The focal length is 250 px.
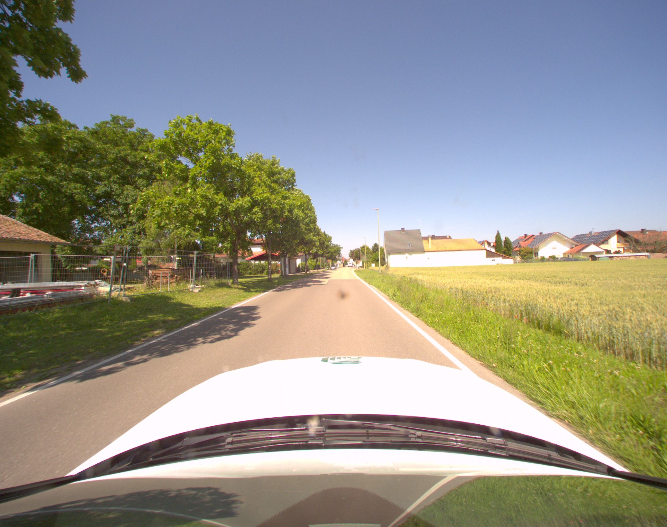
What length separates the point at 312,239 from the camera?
108 feet

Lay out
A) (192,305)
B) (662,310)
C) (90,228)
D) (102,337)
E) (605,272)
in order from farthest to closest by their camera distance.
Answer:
(90,228) > (605,272) > (192,305) > (102,337) > (662,310)

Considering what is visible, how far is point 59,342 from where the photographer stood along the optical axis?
16.8 feet

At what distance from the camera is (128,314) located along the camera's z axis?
747cm

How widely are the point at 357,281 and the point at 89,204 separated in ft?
81.4

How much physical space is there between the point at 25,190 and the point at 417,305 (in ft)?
97.9

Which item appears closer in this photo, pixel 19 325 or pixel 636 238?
pixel 19 325

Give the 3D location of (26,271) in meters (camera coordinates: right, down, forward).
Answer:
(-21.97, 0.67, 17.58)

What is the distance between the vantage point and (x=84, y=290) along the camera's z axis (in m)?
10.0

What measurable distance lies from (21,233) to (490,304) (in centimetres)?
2729

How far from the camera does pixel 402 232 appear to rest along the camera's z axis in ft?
215

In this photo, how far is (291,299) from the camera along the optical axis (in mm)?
11224

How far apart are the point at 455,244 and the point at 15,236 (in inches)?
2682

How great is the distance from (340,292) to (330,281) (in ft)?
28.3

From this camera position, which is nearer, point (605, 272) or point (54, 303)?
point (54, 303)

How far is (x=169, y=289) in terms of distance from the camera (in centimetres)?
1122

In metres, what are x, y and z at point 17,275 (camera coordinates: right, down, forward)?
(-22.52, 0.94, 17.55)

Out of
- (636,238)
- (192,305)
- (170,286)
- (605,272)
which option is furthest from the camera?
(636,238)

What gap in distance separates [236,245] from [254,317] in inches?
376

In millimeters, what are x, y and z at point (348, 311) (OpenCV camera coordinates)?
(337, 1552, 7891)

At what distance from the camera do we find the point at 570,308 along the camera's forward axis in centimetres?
533

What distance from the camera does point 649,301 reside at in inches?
218
